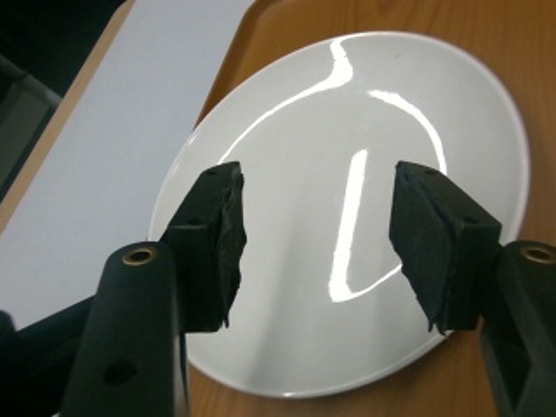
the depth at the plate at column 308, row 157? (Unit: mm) About 228 millimeters from the camera.
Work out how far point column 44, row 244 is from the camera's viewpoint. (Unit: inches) Its depth is about 13.6 inches.
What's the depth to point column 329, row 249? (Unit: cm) 18.9 centimeters from the camera.
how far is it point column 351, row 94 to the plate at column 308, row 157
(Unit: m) I'd say 0.046 meters.
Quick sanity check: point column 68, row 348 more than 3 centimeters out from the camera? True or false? True
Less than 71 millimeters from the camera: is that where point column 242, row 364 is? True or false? False
